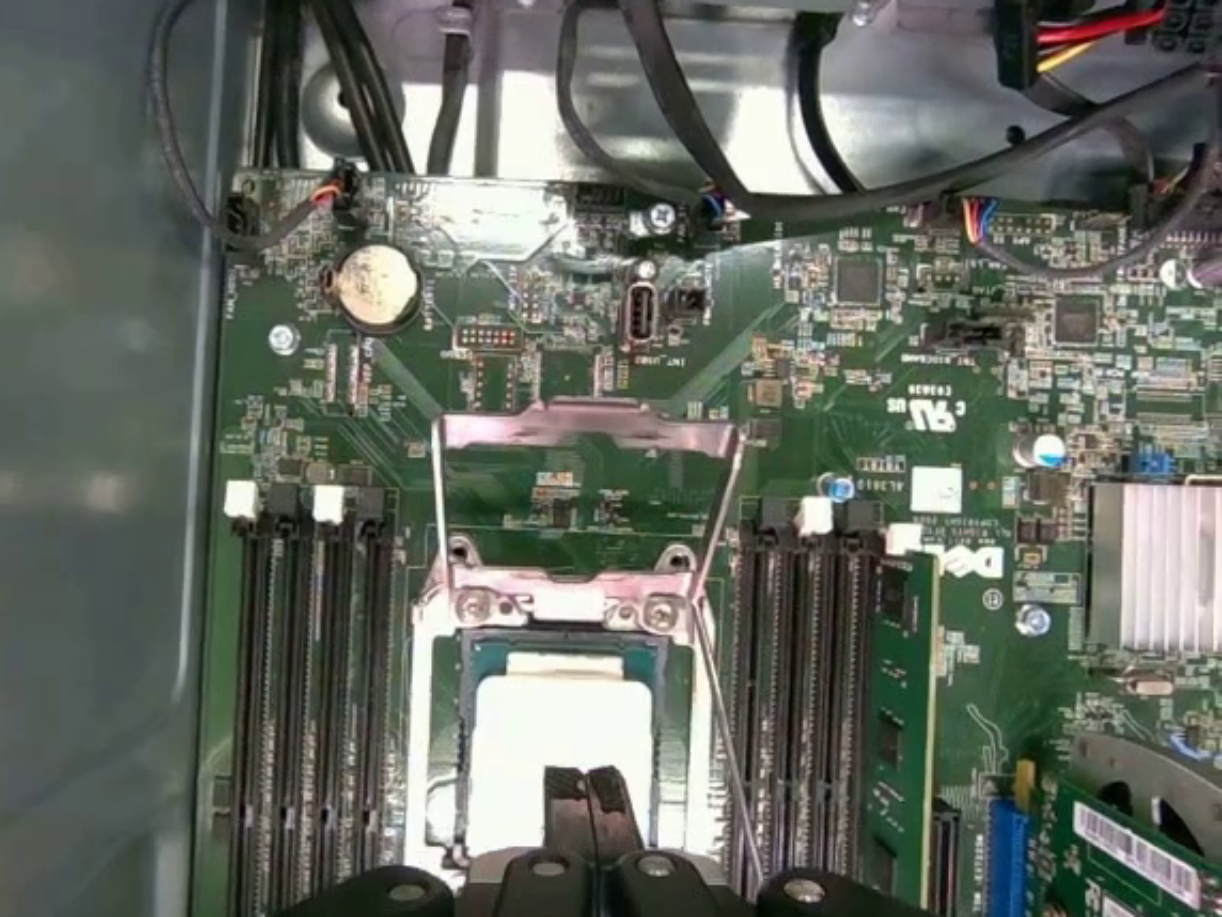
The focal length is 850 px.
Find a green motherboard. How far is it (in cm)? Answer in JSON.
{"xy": [911, 648], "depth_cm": 19.1}
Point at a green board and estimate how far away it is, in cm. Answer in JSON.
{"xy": [834, 345], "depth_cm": 21.7}
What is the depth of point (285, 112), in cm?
23.0
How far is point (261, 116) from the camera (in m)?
0.228
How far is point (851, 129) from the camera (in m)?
0.232
